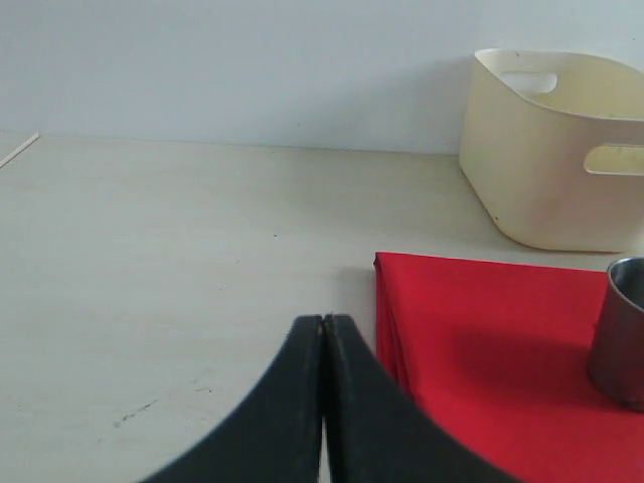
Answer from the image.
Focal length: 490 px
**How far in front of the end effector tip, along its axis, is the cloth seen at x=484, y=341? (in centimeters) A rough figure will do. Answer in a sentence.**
To be level with the cloth seen at x=484, y=341, the gripper must still advance 20 centimeters.

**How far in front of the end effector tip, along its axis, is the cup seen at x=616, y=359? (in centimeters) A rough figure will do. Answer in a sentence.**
To be level with the cup seen at x=616, y=359, the gripper must still advance 16 centimeters.

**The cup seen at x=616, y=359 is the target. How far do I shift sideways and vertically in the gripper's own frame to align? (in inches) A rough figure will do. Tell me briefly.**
The gripper should go 7 inches right and 5 inches down.

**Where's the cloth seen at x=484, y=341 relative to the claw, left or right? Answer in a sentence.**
From the hand's current position, the cloth seen at x=484, y=341 is to the right.

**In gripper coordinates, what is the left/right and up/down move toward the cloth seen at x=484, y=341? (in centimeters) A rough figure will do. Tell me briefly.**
Shift 11 centimeters right and 13 centimeters down.

